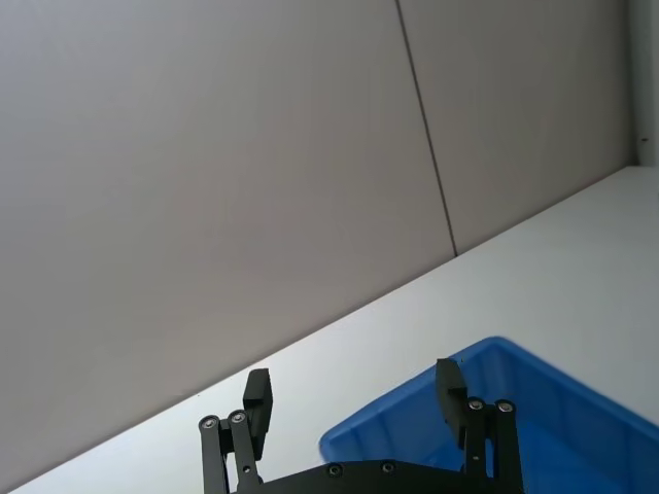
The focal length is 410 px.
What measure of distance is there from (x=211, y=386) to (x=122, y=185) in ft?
0.885

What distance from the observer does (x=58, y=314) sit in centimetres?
43.2

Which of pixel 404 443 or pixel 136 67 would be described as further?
pixel 136 67

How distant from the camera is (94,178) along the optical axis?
0.426 m

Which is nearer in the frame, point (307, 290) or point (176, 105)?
point (176, 105)

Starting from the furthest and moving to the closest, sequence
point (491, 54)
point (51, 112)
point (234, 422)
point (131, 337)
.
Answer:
point (491, 54), point (131, 337), point (51, 112), point (234, 422)

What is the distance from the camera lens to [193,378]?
50.7 cm

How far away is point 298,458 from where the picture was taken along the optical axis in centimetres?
37.4

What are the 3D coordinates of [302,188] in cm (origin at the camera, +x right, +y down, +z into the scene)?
(-3.7, -6.7, 52.4)

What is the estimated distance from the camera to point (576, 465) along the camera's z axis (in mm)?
286

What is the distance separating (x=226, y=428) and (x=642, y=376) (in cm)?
36.0

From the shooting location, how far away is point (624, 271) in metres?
0.482

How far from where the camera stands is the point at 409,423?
12.13 inches

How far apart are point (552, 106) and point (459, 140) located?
0.638 ft

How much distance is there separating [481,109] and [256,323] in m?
0.454

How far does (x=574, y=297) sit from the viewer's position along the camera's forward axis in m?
0.464

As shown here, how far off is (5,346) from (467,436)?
1.557 feet

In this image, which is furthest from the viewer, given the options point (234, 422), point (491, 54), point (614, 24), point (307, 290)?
point (614, 24)

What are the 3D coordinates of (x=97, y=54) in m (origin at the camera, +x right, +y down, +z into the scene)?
(-0.238, -0.190, 0.409)

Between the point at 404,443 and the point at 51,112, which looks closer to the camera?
the point at 404,443

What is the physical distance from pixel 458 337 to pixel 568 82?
49.2 centimetres

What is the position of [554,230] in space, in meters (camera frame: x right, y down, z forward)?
(0.348, -0.017, 0.629)

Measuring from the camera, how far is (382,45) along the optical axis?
1.744ft
